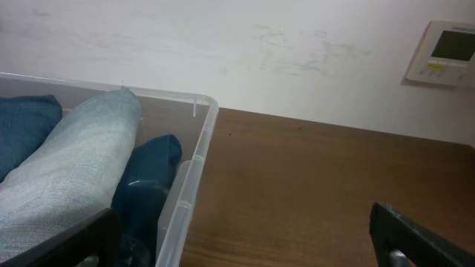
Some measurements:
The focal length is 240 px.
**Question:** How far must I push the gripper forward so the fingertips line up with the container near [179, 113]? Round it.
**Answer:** 10 inches

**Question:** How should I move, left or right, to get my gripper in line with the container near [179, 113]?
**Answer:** Left

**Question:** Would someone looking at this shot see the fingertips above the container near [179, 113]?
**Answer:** No

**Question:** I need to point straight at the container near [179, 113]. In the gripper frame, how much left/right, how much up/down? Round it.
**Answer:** 3 inches to the left, 2 inches down

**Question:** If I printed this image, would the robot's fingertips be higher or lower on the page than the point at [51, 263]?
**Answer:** Higher

